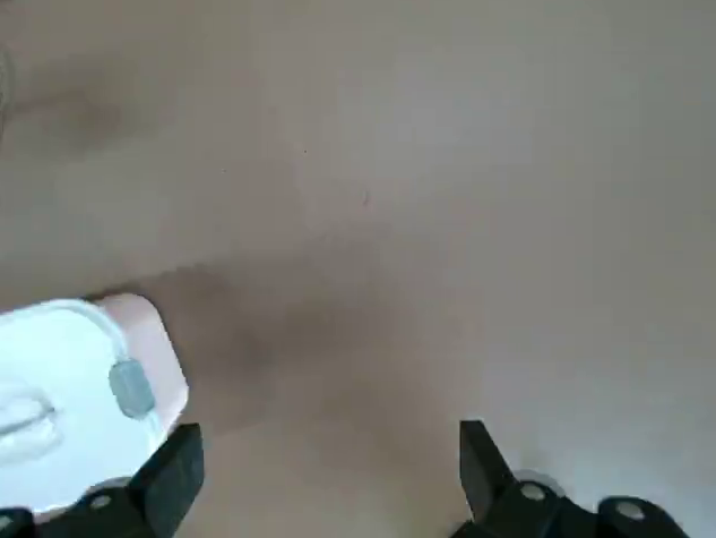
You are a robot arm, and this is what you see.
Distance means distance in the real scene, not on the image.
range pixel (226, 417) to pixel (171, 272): 232 millimetres
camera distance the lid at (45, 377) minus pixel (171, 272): -128 millimetres
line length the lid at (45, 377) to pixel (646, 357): 766 millimetres
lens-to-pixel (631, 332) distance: 604 millimetres
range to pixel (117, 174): 590 millimetres
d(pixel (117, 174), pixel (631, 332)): 739 millimetres
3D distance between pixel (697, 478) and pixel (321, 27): 828 millimetres
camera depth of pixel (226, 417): 656 millimetres
